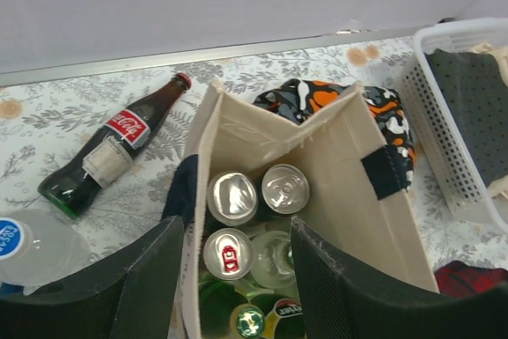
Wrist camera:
1. If the end effector travels 20cm straight along where it's pointed, does it stop short of the can near column 227, row 250? (Y/N)
N
2. Along the approach direction, how far is the cola bottle near column 72, row 187 past the fingertips? Round it. Answer in a sentence.
That'd be 17cm.
3. Estimate the camera's range to the canvas bag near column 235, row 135. Round it. Tell me briefly.
Maybe 30cm.
4. Is the separation between the Perrier-labelled bottle near column 231, row 320 and the tool tip below 8.7cm? (Y/N)
N
